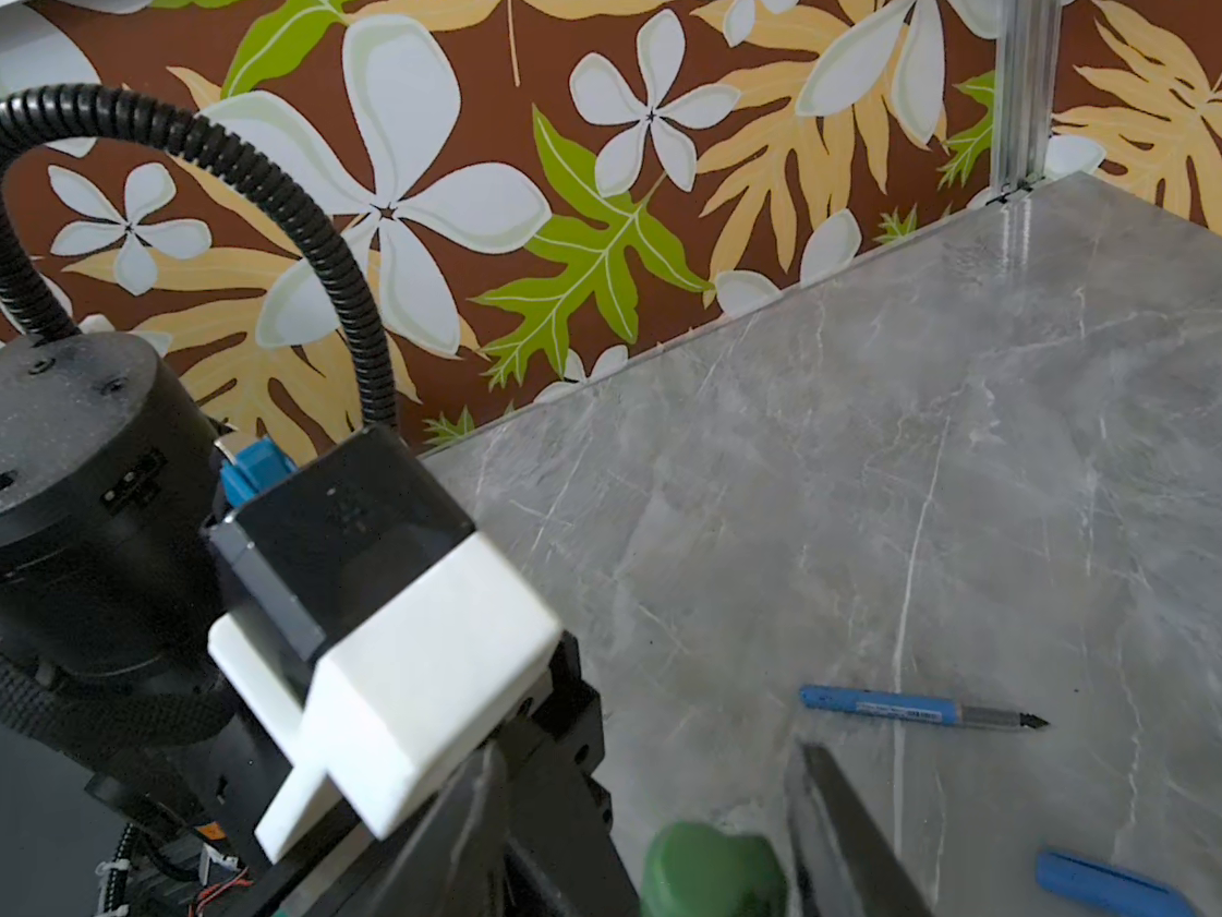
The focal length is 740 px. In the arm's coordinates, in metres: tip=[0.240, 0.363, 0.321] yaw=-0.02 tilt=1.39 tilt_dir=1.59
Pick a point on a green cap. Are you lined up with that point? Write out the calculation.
Green cap: at (715, 880)
Going straight down, the gripper lands: below the picture
Gap right in the picture ≈ 0.012 m
Gap up in the picture ≈ -0.015 m (measured parallel to the ground, though from here the point appears above the landing spot)
Picture right, in the arm's axes = (cos(yaw), sin(yaw)) = (cos(-0.02), sin(-0.02)) = (1.000, -0.020)
Picture up, in the arm's axes = (-sin(yaw), cos(yaw)) = (0.020, 1.000)
Move = gap right × picture right + gap up × picture up = 0.012 × (1.000, -0.020) + (-0.015) × (0.020, 1.000) = (0.012, -0.015) m
Target = tip + move = (0.240, 0.363) + (0.012, -0.015) = (0.252, 0.348) m
Length of the move = √(0.012² + (-0.015)²) = 0.019 m
Lined up (within 0.02 m)? 0.019 < 0.02, so yes
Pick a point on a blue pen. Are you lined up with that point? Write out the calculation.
Blue pen: at (824, 698)
Going straight down, the gripper lands: below the picture
Gap right in the picture ≈ 0.039 m
Gap up in the picture ≈ 0.175 m
Picture right, in the arm's axes = (cos(yaw), sin(yaw)) = (cos(-0.02), sin(-0.02)) = (1.000, -0.020)
Picture up, in the arm's axes = (-sin(yaw), cos(yaw)) = (0.020, 1.000)
Move = gap right × picture right + gap up × picture up = 0.039 × (1.000, -0.020) + 0.175 × (0.020, 1.000) = (0.042, 0.174) m
Target = tip + move = (0.240, 0.363) + (0.042, 0.174) = (0.282, 0.537) m
Length of the move = √(0.042² + 0.174²) = 0.179 m
Lined up (within 0.02 m)? 0.179 ≥ 0.02, so no
